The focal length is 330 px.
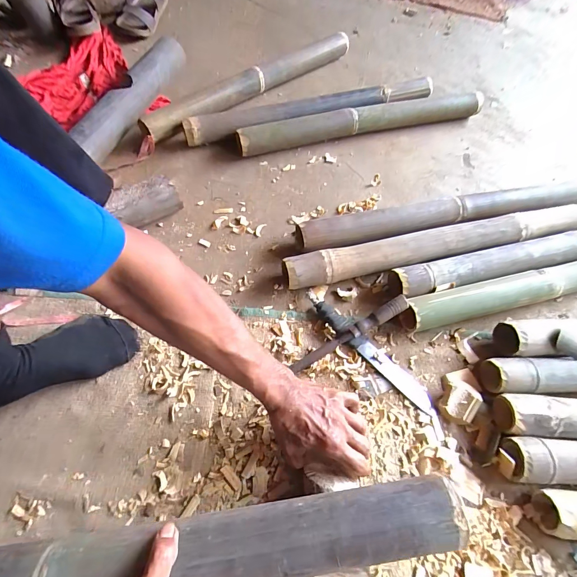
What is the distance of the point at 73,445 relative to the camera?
47.1 cm

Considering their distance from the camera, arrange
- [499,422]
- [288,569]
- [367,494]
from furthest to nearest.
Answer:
[499,422], [367,494], [288,569]

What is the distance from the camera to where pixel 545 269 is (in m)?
0.591

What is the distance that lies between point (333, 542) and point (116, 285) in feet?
1.103

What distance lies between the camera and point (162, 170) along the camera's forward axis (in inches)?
28.30

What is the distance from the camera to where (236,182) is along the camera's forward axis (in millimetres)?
724

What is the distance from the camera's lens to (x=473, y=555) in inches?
17.12

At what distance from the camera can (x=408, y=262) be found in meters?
0.602

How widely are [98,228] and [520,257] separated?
2.207 feet

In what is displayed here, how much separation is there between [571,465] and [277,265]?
0.530 metres

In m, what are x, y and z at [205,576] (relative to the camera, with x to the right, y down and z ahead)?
(-0.084, 0.291, 0.333)

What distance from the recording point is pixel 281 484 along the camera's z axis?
463mm

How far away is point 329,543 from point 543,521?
0.333m

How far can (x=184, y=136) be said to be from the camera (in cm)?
75.8

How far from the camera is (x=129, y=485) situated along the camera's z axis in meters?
0.452

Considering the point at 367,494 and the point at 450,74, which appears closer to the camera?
the point at 367,494

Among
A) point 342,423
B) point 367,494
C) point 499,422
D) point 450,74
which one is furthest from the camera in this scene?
point 450,74

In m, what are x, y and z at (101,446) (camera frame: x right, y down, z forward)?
(-0.270, 0.228, 0.474)

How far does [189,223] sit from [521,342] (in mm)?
627

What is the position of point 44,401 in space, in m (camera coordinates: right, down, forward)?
(-0.366, 0.169, 0.494)

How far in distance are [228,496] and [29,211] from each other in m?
0.422
